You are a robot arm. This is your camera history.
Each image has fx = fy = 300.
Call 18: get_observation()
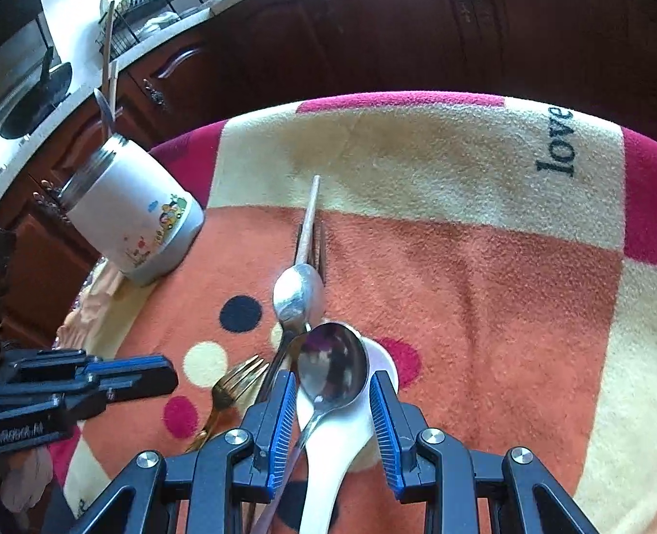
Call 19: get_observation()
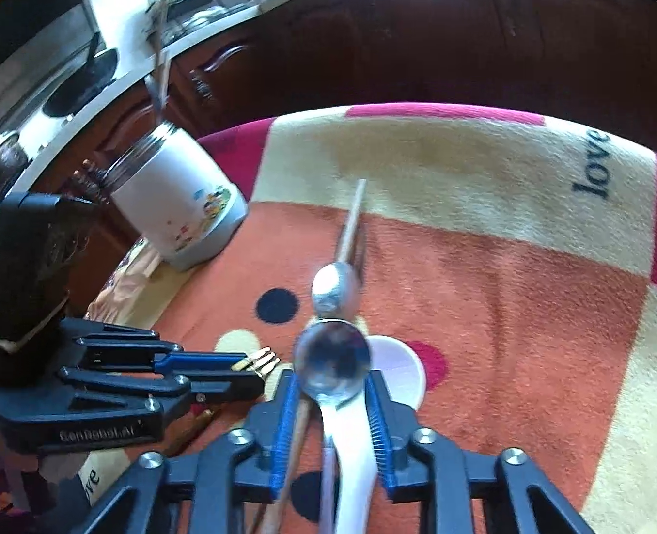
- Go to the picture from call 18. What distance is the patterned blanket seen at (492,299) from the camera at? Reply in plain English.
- The patterned blanket seen at (492,299) sits about 133 millimeters away.
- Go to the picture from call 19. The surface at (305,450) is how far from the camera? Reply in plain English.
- It's roughly 131 millimeters from the lens.
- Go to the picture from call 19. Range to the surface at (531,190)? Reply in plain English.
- About 144 millimeters.
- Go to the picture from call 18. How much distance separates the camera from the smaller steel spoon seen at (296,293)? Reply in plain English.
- 152 millimeters.
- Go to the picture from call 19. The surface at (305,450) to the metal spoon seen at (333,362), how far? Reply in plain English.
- Around 50 millimeters.
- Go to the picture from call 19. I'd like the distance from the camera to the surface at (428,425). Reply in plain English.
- I'd estimate 118 millimeters.
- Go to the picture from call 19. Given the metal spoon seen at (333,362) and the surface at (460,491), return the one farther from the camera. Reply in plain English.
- the metal spoon seen at (333,362)
